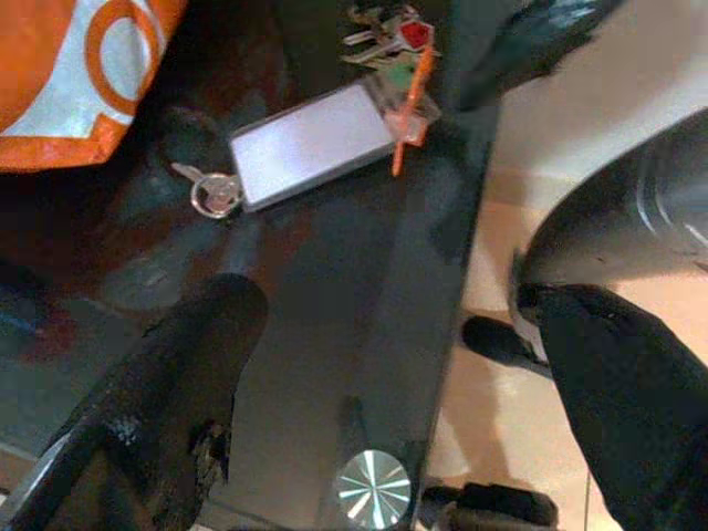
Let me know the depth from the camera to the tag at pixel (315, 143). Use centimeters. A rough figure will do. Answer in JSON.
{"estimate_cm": 24}
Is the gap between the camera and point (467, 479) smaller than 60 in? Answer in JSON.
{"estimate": true}
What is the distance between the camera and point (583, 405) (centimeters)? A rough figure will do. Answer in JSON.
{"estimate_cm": 8}
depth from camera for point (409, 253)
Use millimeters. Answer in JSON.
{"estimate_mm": 221}
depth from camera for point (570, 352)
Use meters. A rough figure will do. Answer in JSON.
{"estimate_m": 0.09}
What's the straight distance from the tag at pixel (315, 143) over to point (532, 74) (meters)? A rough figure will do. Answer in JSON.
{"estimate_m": 0.11}
